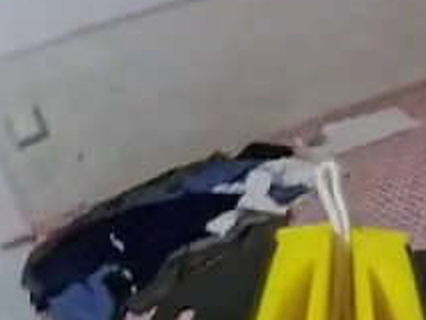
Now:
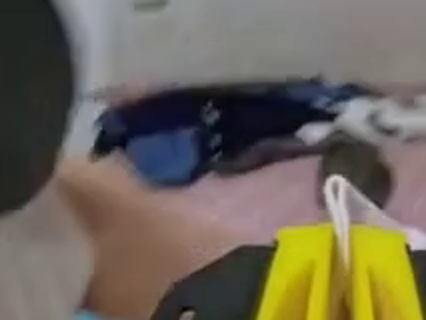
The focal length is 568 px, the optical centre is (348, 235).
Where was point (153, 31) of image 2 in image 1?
[44, 162]
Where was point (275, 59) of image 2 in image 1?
[170, 145]
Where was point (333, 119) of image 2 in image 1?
[236, 201]
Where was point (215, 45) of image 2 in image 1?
[108, 154]
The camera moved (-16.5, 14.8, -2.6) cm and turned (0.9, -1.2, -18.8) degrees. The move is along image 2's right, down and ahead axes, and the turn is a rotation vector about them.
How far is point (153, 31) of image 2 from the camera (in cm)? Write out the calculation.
Match in image 1: (44, 162)
Lens distortion: too large to triangulate
Depth ≈ 156.2 cm
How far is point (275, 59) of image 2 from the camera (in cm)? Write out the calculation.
Match in image 1: (170, 145)
Lens distortion: too large to triangulate
Depth ≈ 172.4 cm
